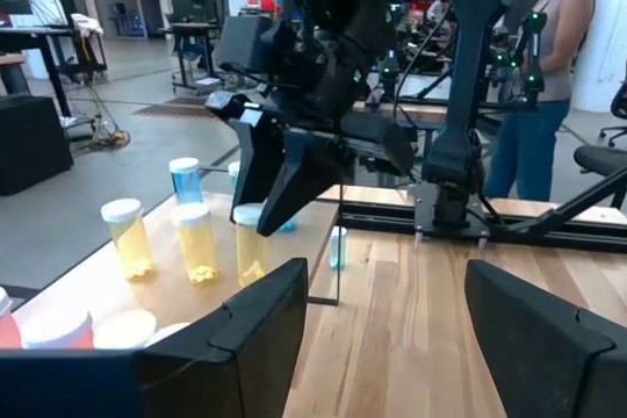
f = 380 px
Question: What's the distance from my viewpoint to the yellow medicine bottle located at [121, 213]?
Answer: That's 279 mm.

